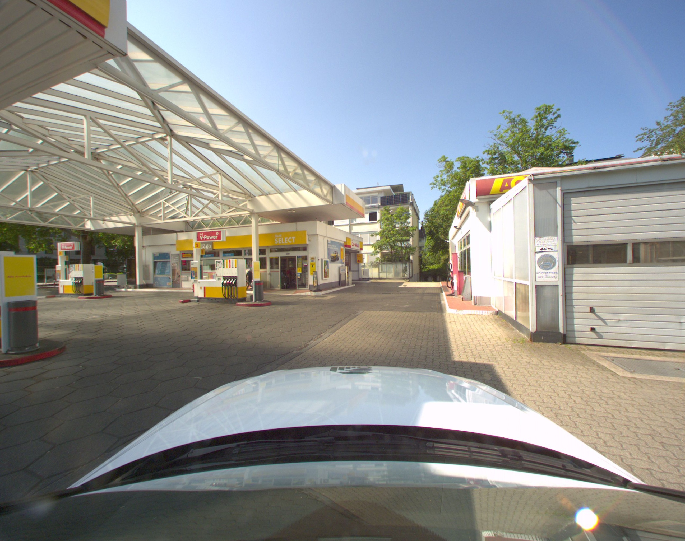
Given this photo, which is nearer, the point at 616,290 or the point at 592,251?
the point at 616,290

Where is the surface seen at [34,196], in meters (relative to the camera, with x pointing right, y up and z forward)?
(-18.06, 4.10, 14.80)

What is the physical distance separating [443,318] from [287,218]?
538 inches

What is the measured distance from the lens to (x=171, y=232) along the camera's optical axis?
928 inches

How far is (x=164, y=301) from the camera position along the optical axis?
1221cm

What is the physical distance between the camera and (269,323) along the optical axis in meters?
7.26

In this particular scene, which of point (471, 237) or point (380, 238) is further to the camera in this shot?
point (380, 238)

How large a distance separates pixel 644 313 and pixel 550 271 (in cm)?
169

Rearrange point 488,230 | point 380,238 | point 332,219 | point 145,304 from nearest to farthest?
1. point 488,230
2. point 145,304
3. point 332,219
4. point 380,238

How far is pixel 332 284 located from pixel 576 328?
14.2m

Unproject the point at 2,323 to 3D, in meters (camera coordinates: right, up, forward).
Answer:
(-6.82, -1.07, 5.07)

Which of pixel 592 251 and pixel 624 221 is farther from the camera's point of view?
pixel 592 251

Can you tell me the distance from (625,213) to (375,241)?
28.6 meters

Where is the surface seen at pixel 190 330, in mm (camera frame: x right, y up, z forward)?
(-3999, -1541, 6540)

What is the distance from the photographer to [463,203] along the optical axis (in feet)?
28.9

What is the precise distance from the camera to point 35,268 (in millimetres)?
4918

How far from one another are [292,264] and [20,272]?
16.7 metres

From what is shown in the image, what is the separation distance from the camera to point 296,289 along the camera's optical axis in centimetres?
1626

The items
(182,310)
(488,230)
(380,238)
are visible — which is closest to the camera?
(488,230)

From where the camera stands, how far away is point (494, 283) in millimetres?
8783

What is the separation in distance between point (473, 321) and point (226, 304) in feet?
30.4

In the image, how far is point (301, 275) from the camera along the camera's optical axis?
62.6 ft

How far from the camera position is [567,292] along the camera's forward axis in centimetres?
519
